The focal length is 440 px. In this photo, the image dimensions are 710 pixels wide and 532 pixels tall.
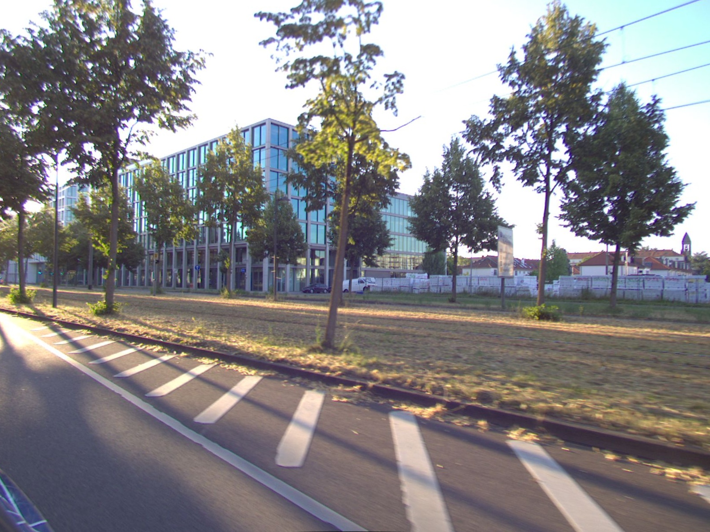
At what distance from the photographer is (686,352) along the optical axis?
8449mm

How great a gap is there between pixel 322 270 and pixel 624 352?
66591 mm

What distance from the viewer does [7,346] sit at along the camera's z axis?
9.17 metres

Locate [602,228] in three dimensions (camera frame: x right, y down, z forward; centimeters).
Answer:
(1441, -213, 2584)

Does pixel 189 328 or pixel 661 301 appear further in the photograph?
pixel 661 301

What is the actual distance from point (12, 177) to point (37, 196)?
1949 millimetres

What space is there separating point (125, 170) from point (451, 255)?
74.7 ft

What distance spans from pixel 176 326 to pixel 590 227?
76.7 feet

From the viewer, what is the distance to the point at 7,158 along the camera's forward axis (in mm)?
19195

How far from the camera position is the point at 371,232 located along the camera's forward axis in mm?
35721

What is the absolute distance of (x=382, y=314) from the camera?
17399mm

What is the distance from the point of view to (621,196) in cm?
2437

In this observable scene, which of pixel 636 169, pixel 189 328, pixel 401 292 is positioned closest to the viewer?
pixel 189 328

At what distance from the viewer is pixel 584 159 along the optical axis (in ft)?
50.9

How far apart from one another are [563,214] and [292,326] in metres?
20.7

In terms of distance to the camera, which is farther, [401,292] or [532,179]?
[401,292]

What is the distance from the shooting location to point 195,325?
1198cm

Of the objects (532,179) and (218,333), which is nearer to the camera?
(218,333)

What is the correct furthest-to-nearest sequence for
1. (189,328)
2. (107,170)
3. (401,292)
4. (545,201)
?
1. (401,292)
2. (545,201)
3. (107,170)
4. (189,328)

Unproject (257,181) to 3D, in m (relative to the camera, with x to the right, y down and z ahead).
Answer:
(-6.15, -5.15, 27.80)

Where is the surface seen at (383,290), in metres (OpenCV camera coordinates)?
(3.21, 2.66, 50.00)

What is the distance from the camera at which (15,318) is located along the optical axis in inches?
613

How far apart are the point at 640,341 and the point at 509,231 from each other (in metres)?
18.2
